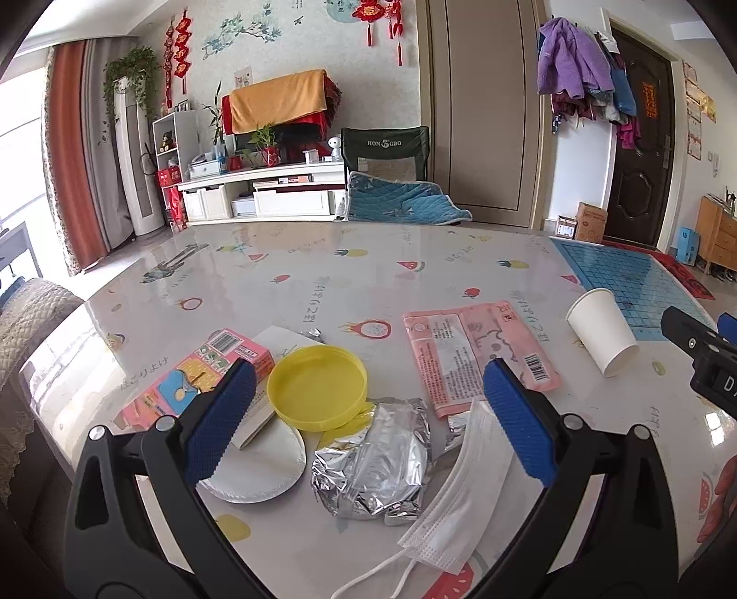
The real-world distance between the round yellow plastic lid at 318,387 and the point at 558,187 is approximately 222.4 centimeters.
The real-world distance between the point at 305,448 and the point at 352,155 is approximately 115.3 centimeters.
The real-world distance between the point at 326,404 and the point at 387,181 is approximately 112.3 centimeters.
The real-world distance between the point at 344,122 and the point at 181,294 is approximately 182.6 centimeters.
When the round yellow plastic lid at 318,387 and the point at 352,155 are compared by camera distance, the farther is the point at 352,155.
From the lens, the point at 305,448 is about 20.1 centimeters away.
The point at 558,187 is at a depth of 169.7 centimeters.
